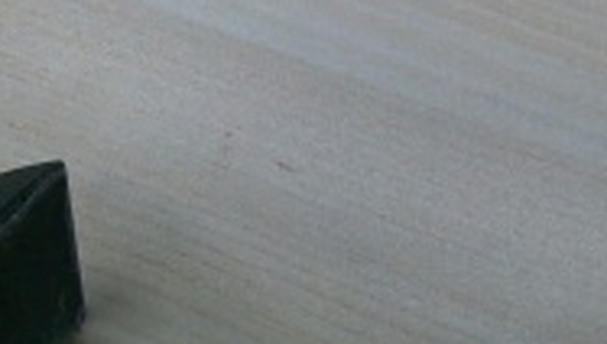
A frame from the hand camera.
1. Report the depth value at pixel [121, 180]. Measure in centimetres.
Roughly 11.3 centimetres
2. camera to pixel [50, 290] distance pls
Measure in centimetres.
Roughly 8.2 centimetres
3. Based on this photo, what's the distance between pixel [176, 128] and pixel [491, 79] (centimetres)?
Roughly 5.3 centimetres
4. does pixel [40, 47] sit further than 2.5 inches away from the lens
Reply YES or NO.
YES
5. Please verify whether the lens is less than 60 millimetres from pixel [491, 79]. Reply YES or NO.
NO
